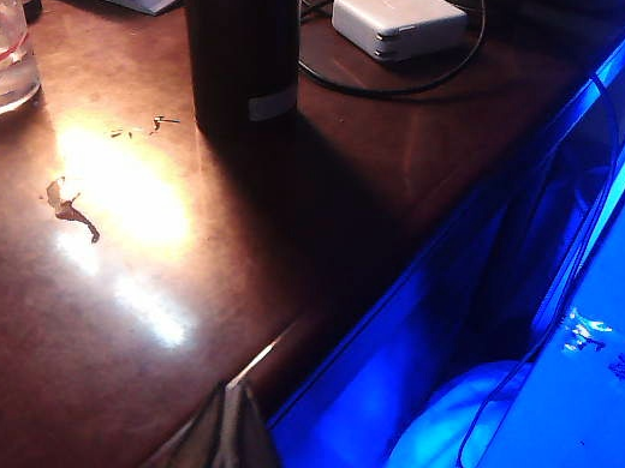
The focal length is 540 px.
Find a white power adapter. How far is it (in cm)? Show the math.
Location: (398, 23)
Edges: (338, 32), (464, 13)
Apparent span = √((464 - 338)² + (32 - 13)²) = 127 px
Actual span ≈ 9.7 cm
Distance = focal length × actual span / apparent span = 540 × 9.7 / 127 = 41.2 cm
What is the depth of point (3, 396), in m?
0.194
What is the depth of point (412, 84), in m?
0.385
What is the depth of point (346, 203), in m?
0.281
